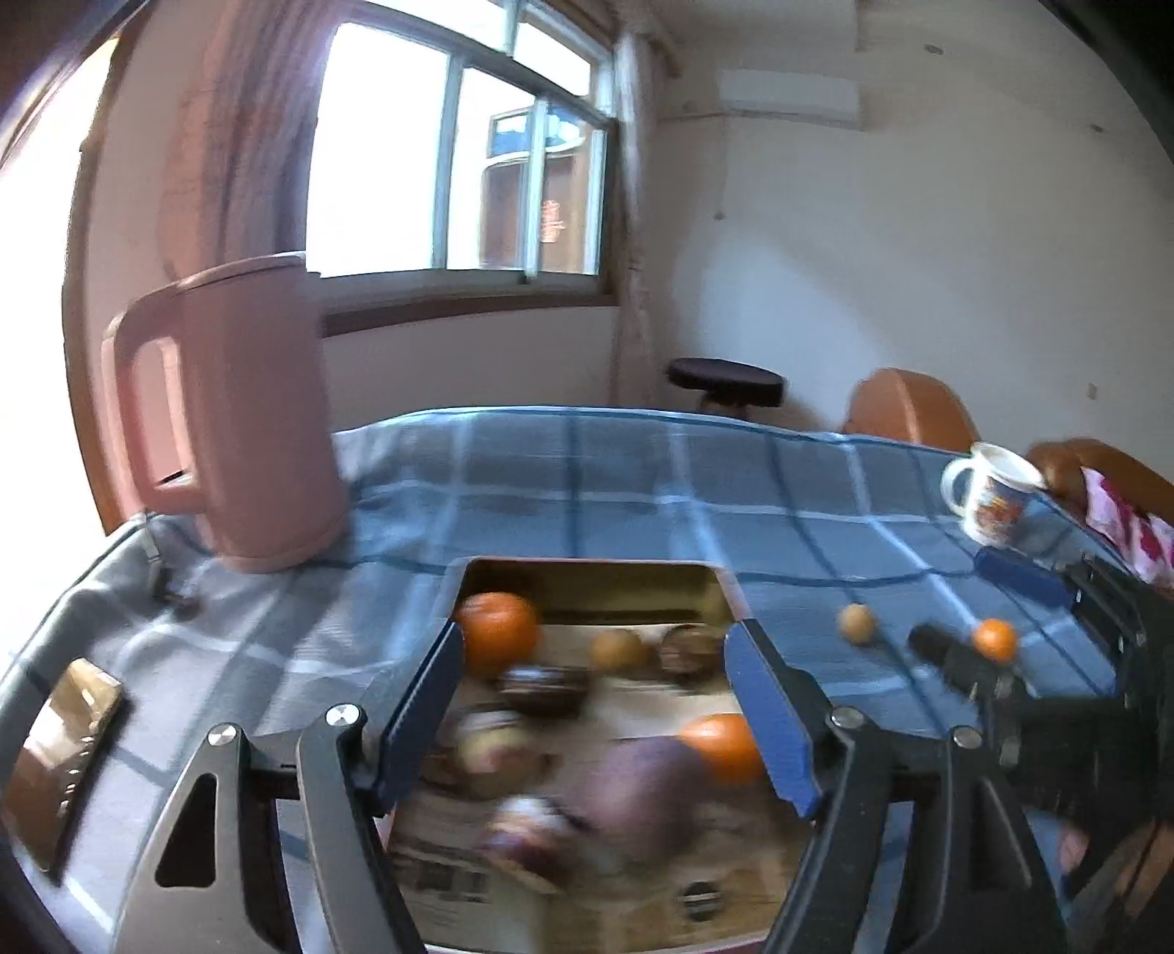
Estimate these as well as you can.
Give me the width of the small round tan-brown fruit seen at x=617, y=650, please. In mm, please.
31
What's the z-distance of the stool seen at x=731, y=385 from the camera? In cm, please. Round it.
201
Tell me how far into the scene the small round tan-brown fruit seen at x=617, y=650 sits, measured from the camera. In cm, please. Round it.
22
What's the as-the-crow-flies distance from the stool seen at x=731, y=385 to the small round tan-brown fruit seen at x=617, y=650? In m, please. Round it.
2.00
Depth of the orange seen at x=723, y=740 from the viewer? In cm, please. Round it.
16
